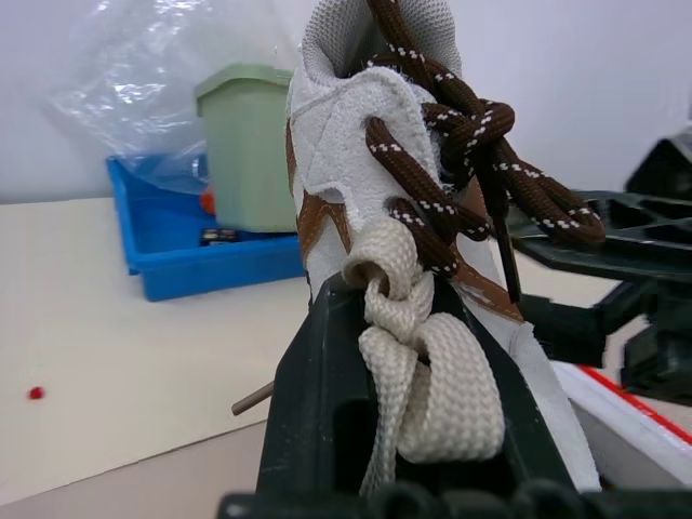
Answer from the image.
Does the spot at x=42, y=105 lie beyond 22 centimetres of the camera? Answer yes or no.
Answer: Yes.
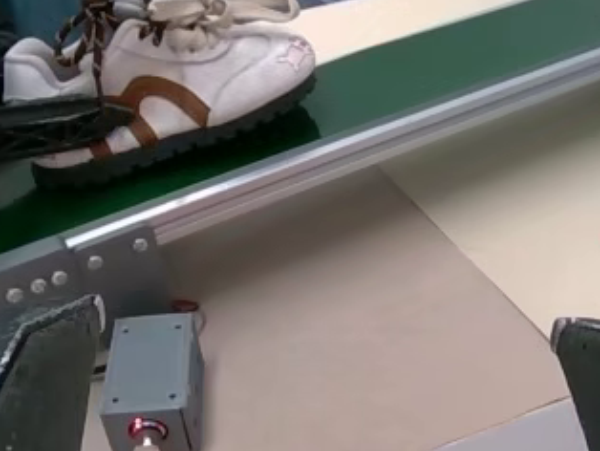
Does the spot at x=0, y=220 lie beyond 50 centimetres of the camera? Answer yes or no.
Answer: No.
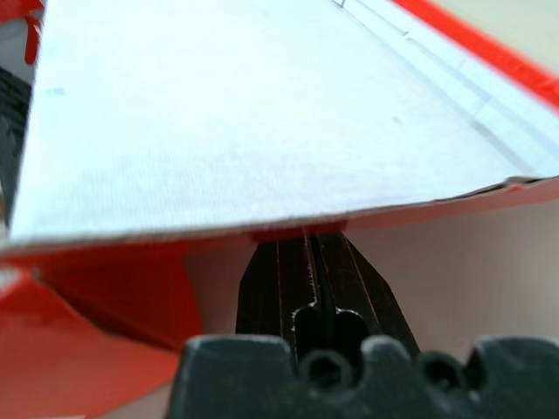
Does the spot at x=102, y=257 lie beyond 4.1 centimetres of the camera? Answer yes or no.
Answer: Yes.
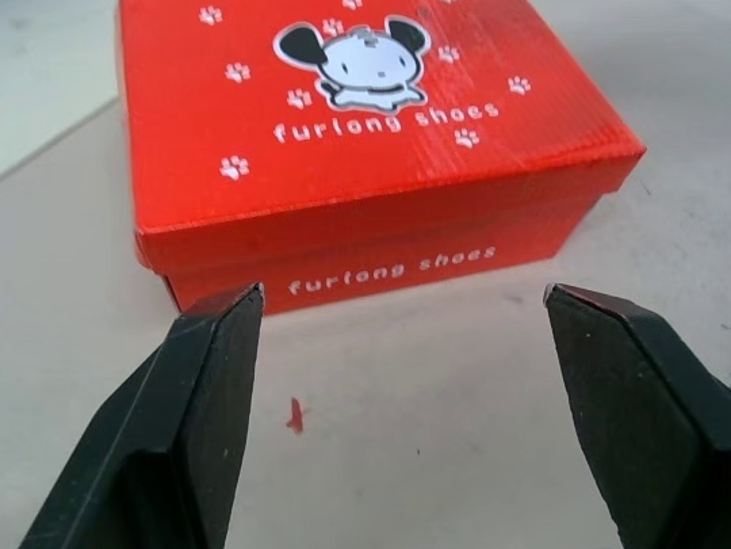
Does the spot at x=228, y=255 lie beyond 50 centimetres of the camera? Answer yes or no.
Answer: No.
